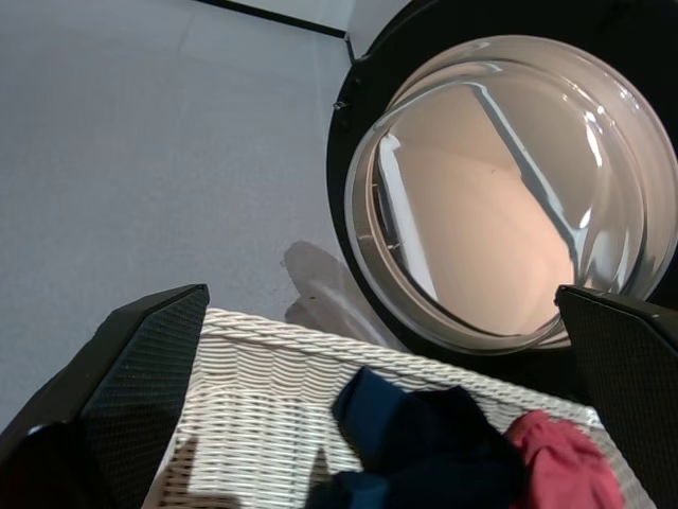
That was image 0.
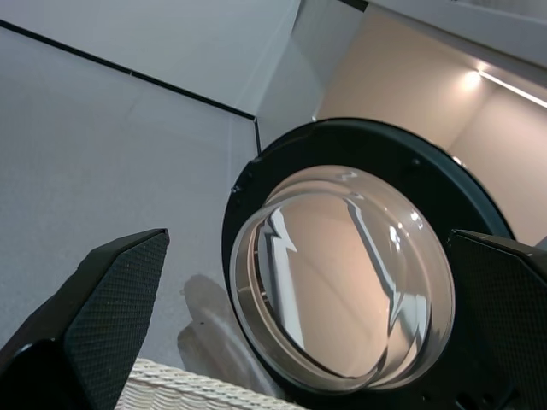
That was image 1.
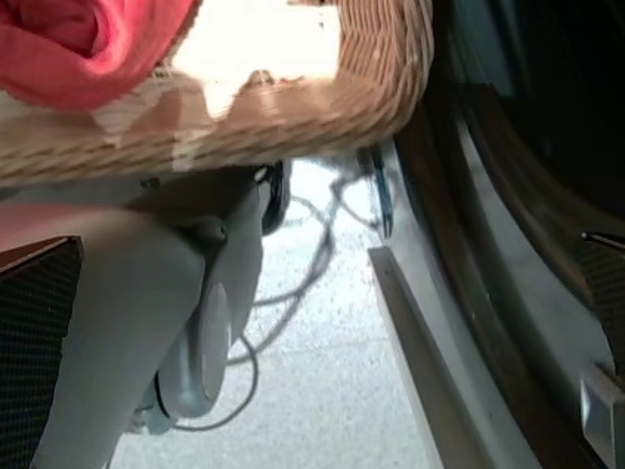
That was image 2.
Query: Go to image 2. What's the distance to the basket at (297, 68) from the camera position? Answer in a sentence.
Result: I'd say 23.2 centimetres.
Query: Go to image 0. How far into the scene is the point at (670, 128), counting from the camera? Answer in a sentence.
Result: The camera is 25.2 centimetres from the point at (670, 128).
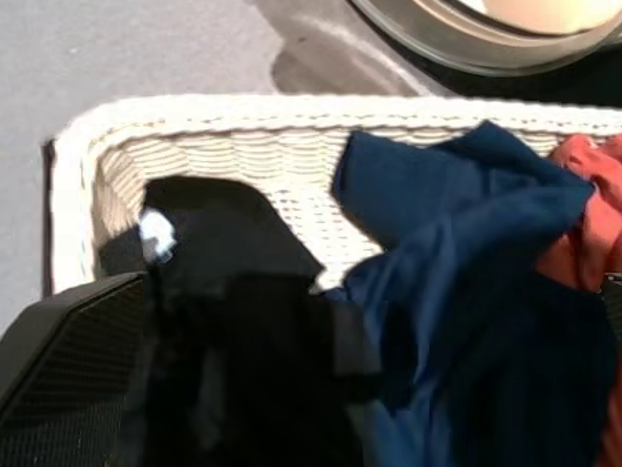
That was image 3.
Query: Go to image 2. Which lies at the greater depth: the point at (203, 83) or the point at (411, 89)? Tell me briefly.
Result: the point at (203, 83)
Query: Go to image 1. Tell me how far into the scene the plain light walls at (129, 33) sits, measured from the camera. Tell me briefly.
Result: 146.9 centimetres from the camera.
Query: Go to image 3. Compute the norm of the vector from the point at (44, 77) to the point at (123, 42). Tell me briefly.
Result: ~9.9 centimetres
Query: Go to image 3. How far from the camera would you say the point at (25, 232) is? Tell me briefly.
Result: Maybe 56.2 centimetres.
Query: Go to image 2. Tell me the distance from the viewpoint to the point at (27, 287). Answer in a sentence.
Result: The camera is 8.1 centimetres from the point at (27, 287).
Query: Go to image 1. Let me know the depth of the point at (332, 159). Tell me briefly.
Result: Depth: 38.4 centimetres.
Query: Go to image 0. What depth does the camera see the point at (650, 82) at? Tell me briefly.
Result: Maybe 25.3 centimetres.
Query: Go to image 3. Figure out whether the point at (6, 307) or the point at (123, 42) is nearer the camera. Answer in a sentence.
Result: That's the point at (6, 307).
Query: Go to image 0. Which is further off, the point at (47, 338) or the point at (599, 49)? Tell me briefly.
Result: The point at (47, 338).
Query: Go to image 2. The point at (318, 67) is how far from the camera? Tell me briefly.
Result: 23.2 centimetres from the camera.
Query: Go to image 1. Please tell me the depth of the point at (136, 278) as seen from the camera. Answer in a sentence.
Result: That's 9.0 centimetres.
